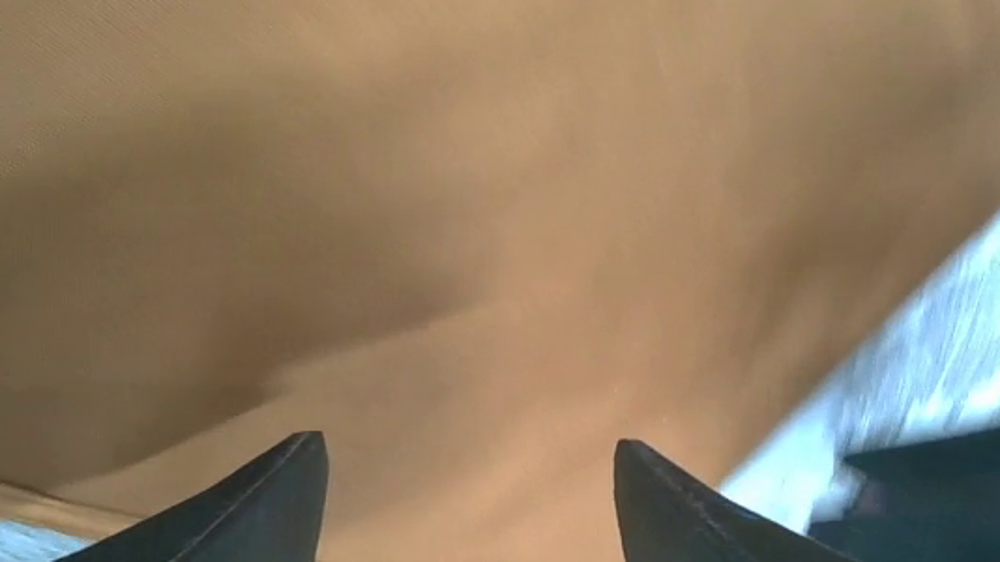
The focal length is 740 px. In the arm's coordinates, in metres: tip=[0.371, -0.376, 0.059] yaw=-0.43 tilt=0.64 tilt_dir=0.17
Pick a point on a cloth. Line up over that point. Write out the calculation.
Cloth: pixel (474, 192)
Spot straight below the gripper: (391, 374)
Gap right in the picture ≈ 0.022 m
Gap up in the picture ≈ 0.042 m
Picture right, in the arm's axes = (cos(yaw), sin(yaw)) = (cos(-0.43), sin(-0.43)) = (0.909, -0.417)
Picture up, in the arm's axes = (-sin(yaw), cos(yaw)) = (0.417, 0.909)
Move = gap right × picture right + gap up × picture up = 0.022 × (0.909, -0.417) + 0.042 × (0.417, 0.909) = (0.038, 0.029) m
New position = tip + move = (0.371, -0.376) + (0.038, 0.029) = (0.409, -0.347) m
Length of the move = √(0.038² + 0.029²) = 0.048 m
Lined up already (within 0.02 m)? 0.048 ≥ 0.02, so no
